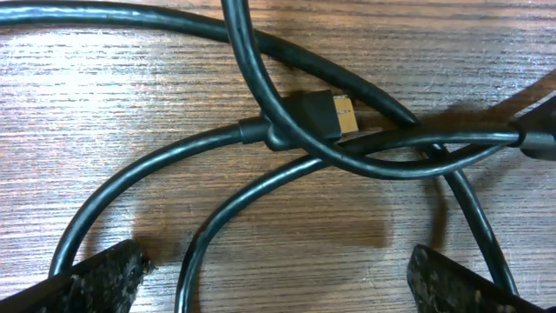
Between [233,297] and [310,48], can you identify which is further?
[233,297]

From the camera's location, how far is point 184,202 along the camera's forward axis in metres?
0.095

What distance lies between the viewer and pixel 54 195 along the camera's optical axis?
0.090 metres

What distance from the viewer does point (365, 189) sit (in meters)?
0.099

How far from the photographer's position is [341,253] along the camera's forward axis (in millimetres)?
105

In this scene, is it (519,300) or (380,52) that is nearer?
(519,300)

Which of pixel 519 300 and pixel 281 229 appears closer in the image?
pixel 519 300

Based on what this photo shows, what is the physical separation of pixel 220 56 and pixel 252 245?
65 millimetres

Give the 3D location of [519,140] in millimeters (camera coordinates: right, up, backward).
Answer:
(75, 5, -86)

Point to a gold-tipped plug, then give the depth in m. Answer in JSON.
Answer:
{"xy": [334, 113], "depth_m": 0.082}

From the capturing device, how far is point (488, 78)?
0.303 feet

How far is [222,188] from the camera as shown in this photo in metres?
0.094

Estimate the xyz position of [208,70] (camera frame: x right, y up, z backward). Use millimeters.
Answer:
(-21, 26, -85)

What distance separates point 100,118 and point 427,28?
10.5 centimetres

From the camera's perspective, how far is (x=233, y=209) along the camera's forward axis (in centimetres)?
9.3

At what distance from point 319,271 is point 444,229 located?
1.97 inches

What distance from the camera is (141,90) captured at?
84 mm

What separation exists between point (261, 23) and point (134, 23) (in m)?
0.035
